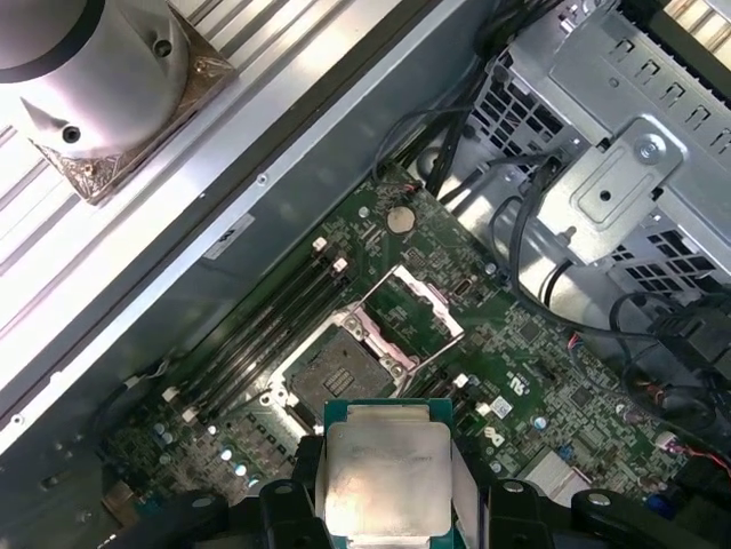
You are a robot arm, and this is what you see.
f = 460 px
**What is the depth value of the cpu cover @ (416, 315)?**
32.8 cm

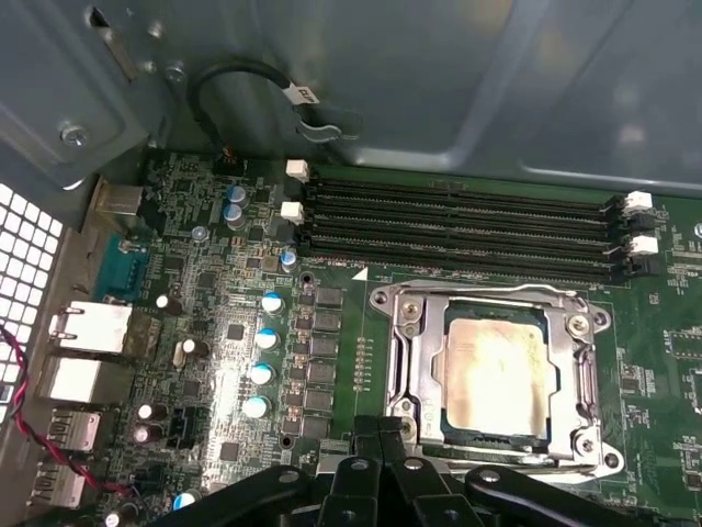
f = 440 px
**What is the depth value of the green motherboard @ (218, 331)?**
18.0 cm

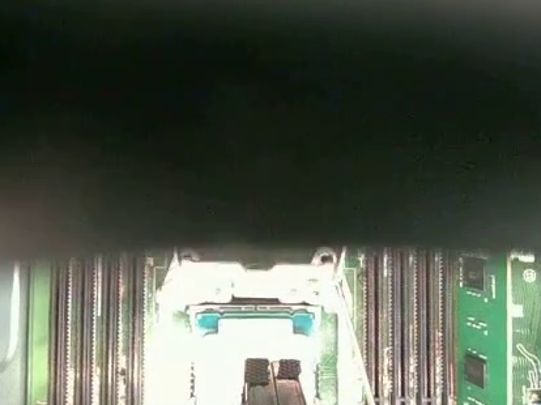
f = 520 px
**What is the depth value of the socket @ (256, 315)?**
20.0 cm

